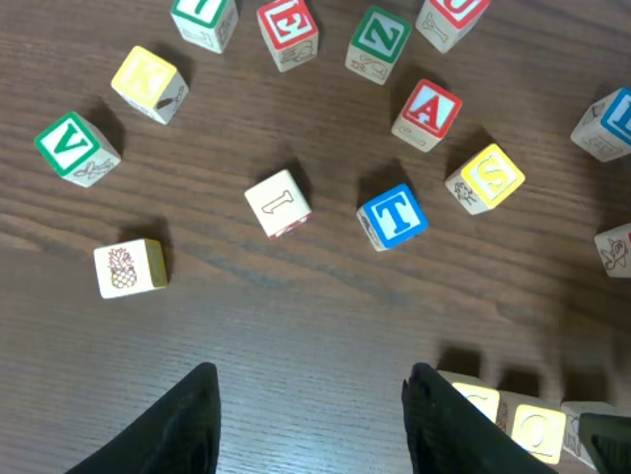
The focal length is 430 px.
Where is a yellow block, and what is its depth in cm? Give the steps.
Location: (143, 77)
Edges: (129, 99), (156, 57)
Apparent span = √((156 − 129)² + (99 − 57)²) = 50 px
Physical span ≈ 3.0 cm
Distance from the camera = focal length × physical span ÷ apparent span = 430 × 3.0 ÷ 50 = 25.8 cm
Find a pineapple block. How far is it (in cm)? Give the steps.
Location: (129, 261)
Edges: (125, 243), (135, 292)
Apparent span = √((135 − 125)² + (292 − 243)²) = 50 px
Physical span ≈ 2.9 cm
Distance from the camera = focal length × physical span ÷ apparent span = 430 × 2.9 ÷ 50 = 24.9 cm
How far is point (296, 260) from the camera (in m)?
0.281
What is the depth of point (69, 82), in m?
0.287
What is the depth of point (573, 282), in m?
0.284
